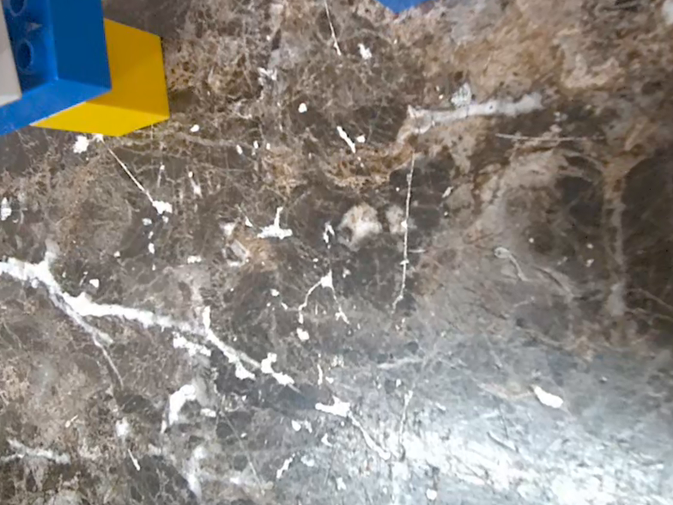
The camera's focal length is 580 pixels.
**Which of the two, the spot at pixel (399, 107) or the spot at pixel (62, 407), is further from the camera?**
the spot at pixel (62, 407)

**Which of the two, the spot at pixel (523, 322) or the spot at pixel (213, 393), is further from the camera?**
the spot at pixel (213, 393)

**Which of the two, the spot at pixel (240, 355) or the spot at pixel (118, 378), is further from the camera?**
the spot at pixel (118, 378)

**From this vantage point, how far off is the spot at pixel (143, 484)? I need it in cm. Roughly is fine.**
26 cm

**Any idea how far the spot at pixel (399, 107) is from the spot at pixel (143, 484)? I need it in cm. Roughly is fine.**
18 cm

